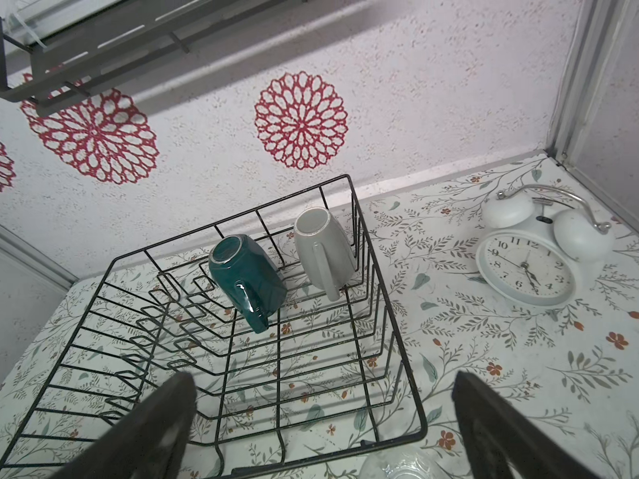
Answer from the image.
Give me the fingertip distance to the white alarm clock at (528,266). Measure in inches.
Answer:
That's about 12.3 inches.
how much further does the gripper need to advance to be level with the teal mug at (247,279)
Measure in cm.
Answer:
24.8 centimeters in the pointing direction.
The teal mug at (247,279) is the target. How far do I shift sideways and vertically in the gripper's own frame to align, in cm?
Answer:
The sideways and vertical offset from the gripper's axis to the teal mug at (247,279) is 11.0 centimeters to the left and 13.0 centimeters down.
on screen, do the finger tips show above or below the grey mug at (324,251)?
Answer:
The finger tips appear below the grey mug at (324,251) in the picture.
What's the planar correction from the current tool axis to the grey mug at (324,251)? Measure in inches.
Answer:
It's 0.2 inches to the left and 3.5 inches down.
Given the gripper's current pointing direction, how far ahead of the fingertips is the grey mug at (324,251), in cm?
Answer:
25.1 centimeters or so.
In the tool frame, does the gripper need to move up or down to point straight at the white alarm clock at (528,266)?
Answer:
Go down.
